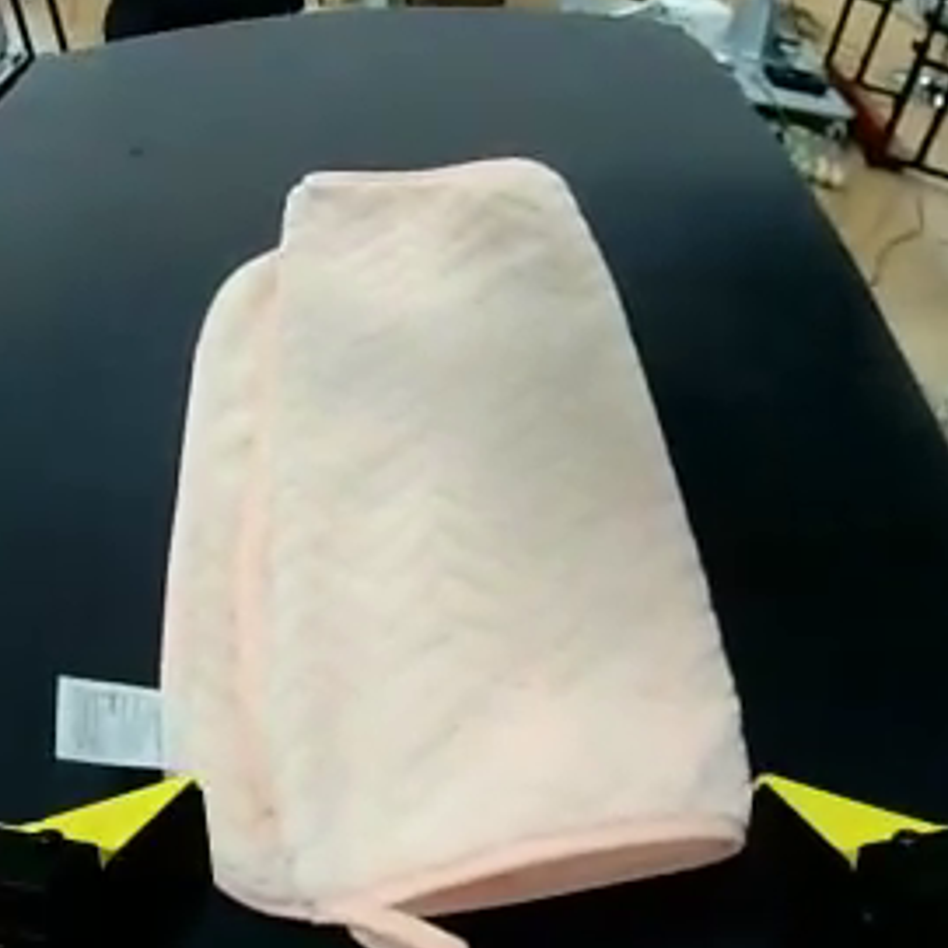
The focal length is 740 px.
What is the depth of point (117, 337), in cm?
35.4
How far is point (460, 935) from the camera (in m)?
0.22
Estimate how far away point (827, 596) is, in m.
0.29
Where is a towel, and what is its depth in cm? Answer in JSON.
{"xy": [449, 683], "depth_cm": 23.0}
